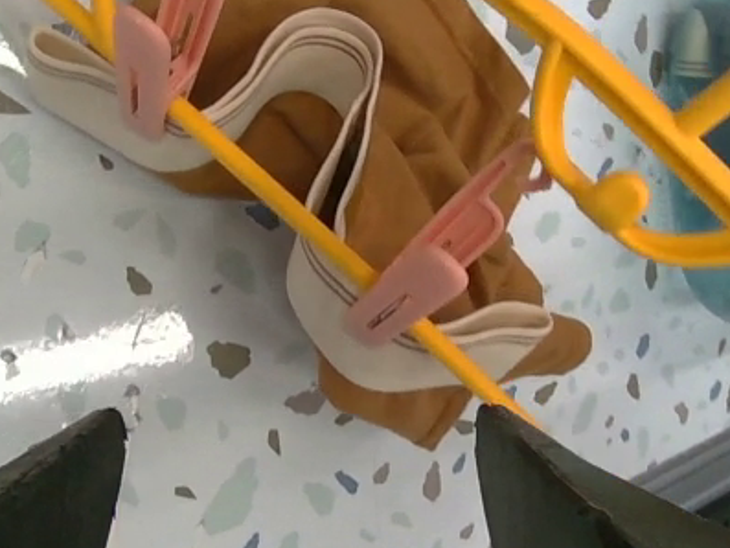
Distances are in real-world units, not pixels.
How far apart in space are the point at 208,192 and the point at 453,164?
0.108 metres

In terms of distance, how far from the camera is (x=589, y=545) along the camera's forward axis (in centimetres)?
8.6

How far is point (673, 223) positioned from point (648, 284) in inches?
1.56

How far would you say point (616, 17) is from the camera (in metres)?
0.398

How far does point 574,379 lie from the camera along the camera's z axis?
1.357 feet

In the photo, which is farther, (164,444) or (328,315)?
(164,444)

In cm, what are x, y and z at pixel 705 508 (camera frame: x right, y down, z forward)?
(24.3, 16.8, 51.1)

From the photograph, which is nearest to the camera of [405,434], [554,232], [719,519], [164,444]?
[164,444]

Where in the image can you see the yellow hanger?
(260, 186)

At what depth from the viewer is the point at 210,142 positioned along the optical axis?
201 millimetres

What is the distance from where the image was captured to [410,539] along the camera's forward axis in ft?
1.163

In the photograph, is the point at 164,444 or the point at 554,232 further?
the point at 554,232

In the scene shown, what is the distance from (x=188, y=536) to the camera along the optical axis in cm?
28.3

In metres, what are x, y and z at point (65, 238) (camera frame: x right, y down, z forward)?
(-0.103, -0.012, 0.244)

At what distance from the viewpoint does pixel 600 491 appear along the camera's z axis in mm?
98

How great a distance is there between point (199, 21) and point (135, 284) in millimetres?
108

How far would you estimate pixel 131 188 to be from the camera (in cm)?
25.5

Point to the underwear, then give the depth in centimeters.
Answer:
(431,113), 30.9 centimeters

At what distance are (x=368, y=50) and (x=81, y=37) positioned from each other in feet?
0.312
